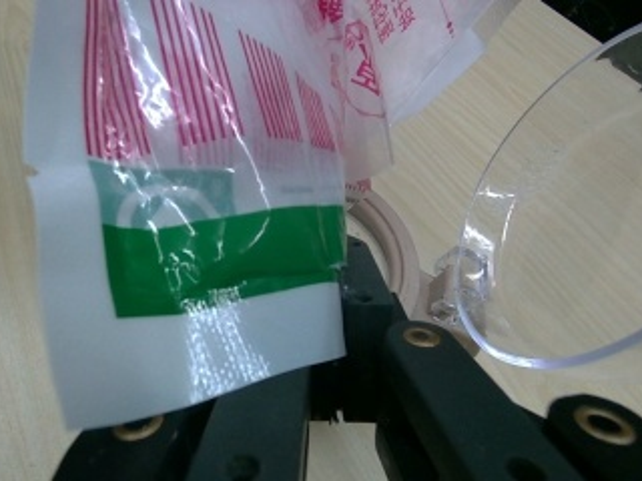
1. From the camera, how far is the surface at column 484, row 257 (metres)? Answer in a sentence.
The z-distance from the camera to the surface at column 484, row 257 is 0.136 m.
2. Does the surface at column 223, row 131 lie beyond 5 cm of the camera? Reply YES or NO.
YES
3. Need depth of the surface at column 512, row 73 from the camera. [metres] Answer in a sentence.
The depth of the surface at column 512, row 73 is 0.414 m.
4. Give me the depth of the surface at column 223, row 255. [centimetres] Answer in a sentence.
The range from the camera to the surface at column 223, row 255 is 6.7 cm.
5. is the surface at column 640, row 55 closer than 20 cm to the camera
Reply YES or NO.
YES
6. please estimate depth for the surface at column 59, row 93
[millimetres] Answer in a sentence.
The camera is separated from the surface at column 59, row 93 by 59 mm.
